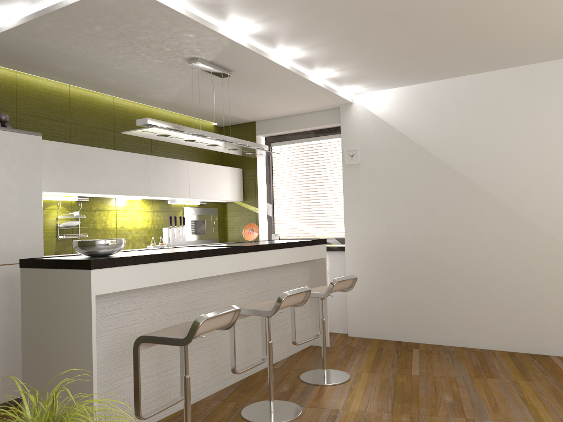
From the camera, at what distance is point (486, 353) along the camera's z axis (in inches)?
184

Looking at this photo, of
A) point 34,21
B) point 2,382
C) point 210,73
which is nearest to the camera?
point 34,21

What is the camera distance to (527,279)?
15.2 ft

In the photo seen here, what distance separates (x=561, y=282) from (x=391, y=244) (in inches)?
64.6

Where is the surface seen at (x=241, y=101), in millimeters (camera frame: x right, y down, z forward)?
(-437, -1203, 5349)

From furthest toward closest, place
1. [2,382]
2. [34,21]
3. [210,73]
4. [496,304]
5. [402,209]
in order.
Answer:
[402,209], [496,304], [210,73], [2,382], [34,21]

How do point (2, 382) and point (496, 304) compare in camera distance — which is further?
point (496, 304)

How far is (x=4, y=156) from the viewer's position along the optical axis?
362cm

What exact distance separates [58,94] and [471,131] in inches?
158

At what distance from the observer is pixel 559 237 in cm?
451

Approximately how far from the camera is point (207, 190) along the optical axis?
583 centimetres

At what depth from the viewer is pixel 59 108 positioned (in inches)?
179

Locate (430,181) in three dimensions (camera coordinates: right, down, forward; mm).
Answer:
(1567, -315, 5119)

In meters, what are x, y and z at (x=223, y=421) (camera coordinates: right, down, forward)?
(-0.38, 1.40, 3.23)

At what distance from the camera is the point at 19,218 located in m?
3.70

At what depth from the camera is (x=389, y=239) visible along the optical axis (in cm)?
534

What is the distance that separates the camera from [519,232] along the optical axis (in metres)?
4.69

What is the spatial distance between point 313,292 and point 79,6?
103 inches

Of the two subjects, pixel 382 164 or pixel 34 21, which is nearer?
pixel 34 21

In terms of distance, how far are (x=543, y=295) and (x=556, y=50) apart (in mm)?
2229

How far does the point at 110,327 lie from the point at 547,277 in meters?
3.87

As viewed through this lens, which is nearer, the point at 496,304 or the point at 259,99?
the point at 496,304

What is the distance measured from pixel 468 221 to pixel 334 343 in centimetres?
190
